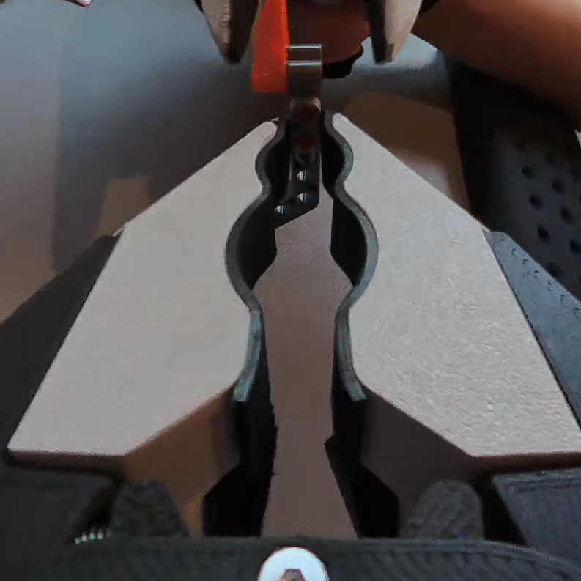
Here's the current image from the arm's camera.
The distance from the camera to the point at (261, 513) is 0.199 m.
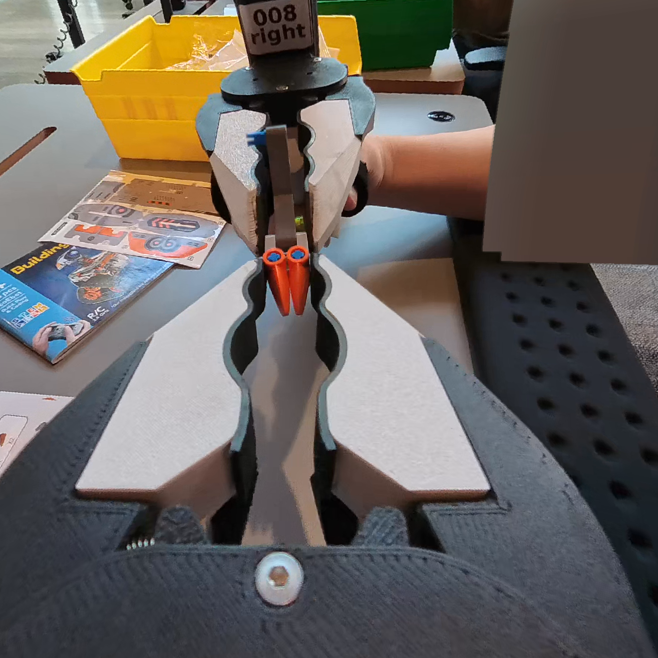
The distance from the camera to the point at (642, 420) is 0.248 m.
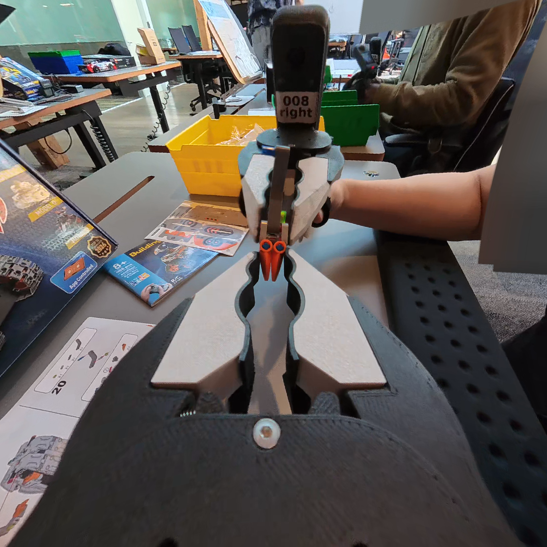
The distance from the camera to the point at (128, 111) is 4.221 m.
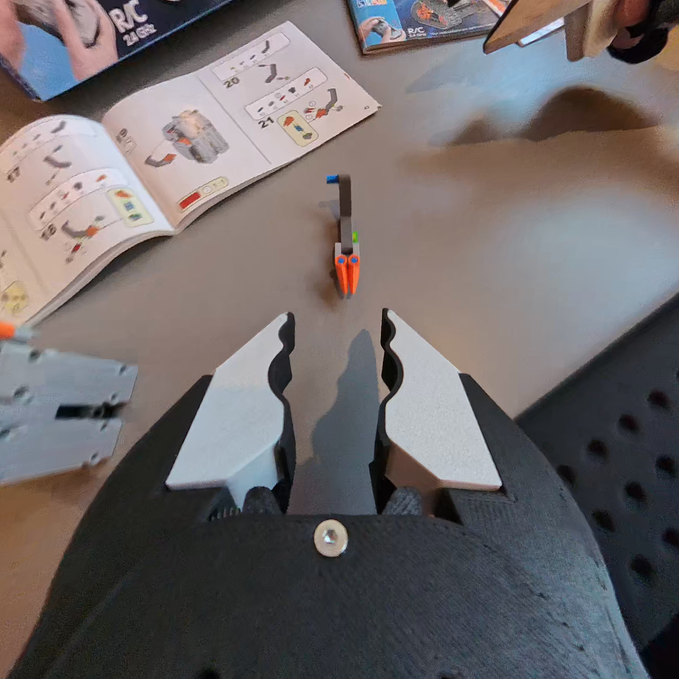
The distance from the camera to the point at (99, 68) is 0.212 m.
